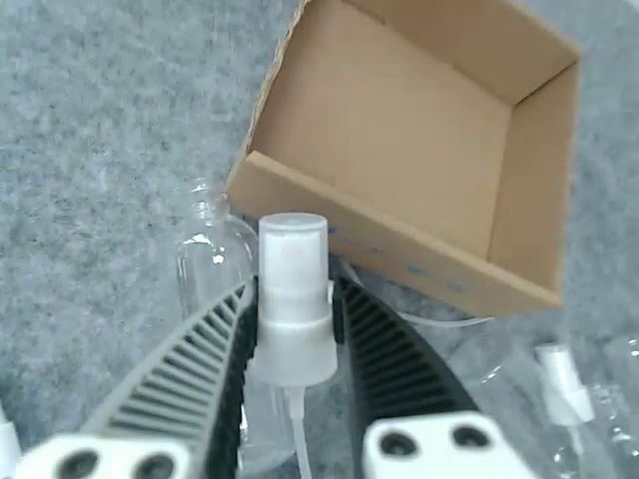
Can you tell if the spot at pixel [520, 344] is closer to the camera than the spot at pixel [403, 419]?
nope
What distance is the spot at pixel [342, 418] from the camera at? A rough figure will do.
192mm
330mm — is the spot at pixel [413, 67] closer than that to the camera?
yep
Work out how far the spot at pixel [351, 136] is from the camera's viewpoint. A rough figure will do.
225mm
